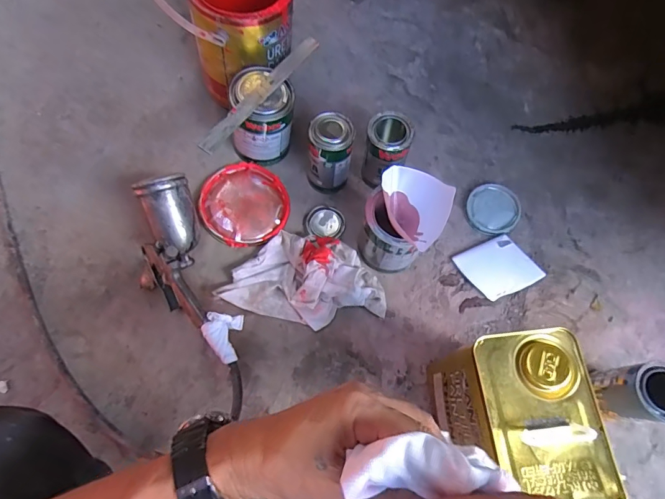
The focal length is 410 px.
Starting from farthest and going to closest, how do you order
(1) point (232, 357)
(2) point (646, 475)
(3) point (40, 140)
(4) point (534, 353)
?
(3) point (40, 140), (2) point (646, 475), (1) point (232, 357), (4) point (534, 353)

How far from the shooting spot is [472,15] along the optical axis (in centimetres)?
86.9

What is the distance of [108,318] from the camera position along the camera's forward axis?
0.65 meters

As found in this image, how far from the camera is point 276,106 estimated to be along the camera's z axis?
652 millimetres

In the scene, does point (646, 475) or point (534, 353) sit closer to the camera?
point (534, 353)

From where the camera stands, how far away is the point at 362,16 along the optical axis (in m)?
0.86

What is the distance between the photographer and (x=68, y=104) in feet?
2.58

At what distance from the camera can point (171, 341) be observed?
641mm

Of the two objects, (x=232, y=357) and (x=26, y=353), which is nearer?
(x=232, y=357)

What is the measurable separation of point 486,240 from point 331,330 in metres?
0.31

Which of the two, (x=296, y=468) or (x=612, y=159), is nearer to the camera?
(x=296, y=468)

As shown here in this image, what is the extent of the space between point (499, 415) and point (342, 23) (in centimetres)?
79.3

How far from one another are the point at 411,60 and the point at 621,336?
62.5 cm

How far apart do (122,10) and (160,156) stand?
35.5cm

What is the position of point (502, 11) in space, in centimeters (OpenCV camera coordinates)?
(35.9, -50.2, 87.1)

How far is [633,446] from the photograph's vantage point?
0.60 m

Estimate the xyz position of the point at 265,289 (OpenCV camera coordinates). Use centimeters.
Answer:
(-10.5, 6.2, 64.5)

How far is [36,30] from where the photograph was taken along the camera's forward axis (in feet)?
2.75

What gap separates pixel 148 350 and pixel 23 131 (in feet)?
1.63

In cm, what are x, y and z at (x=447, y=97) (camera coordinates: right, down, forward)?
(22.4, -29.6, 80.5)

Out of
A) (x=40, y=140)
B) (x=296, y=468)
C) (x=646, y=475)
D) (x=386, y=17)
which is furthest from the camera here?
(x=386, y=17)

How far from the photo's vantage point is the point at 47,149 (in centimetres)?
75.5

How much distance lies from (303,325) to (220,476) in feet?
1.31
